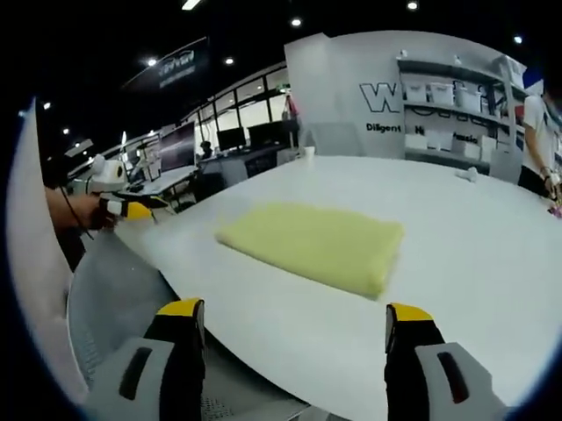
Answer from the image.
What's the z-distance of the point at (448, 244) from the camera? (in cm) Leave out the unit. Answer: 27.4
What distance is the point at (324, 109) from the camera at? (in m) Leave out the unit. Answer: 2.412
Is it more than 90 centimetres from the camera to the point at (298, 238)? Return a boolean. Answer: false
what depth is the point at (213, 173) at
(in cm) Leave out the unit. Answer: 264.7
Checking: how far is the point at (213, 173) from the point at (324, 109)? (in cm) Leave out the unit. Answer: 195.5
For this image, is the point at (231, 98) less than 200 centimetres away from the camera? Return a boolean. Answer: false
